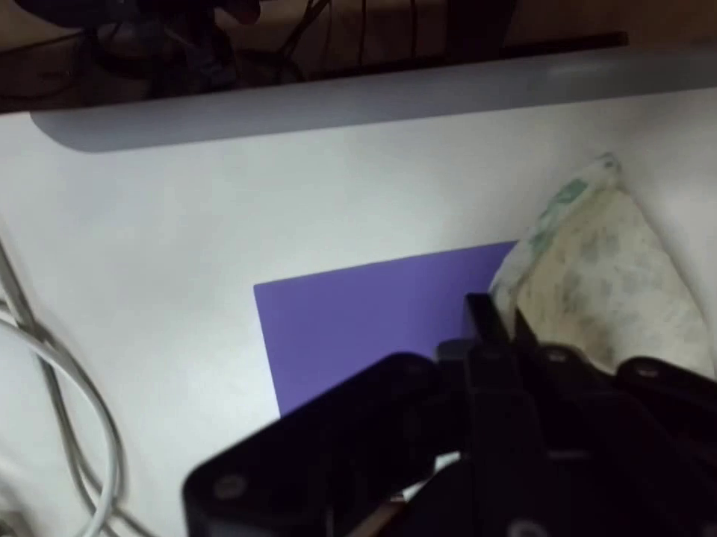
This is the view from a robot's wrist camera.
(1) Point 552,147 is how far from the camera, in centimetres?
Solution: 36.3 centimeters
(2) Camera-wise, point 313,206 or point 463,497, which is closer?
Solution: Point 463,497
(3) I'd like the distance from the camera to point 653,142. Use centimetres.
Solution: 35.3 centimeters
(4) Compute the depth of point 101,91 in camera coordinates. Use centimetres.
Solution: 105.4 centimeters
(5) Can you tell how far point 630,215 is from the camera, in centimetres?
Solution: 34.1 centimeters
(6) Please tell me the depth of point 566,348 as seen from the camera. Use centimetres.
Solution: 12.7 centimeters
